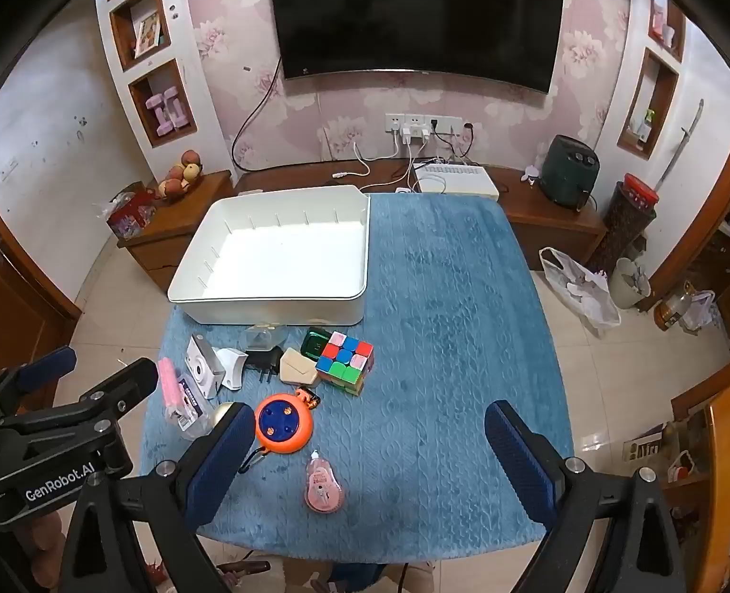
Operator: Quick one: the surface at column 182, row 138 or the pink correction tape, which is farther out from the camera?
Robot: The surface at column 182, row 138
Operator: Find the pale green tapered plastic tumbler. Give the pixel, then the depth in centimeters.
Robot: Not in this picture
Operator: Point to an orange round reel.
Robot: column 284, row 425
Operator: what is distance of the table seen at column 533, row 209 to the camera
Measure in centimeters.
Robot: Roughly 104.5cm
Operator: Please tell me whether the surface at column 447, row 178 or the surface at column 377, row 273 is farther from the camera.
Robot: The surface at column 447, row 178
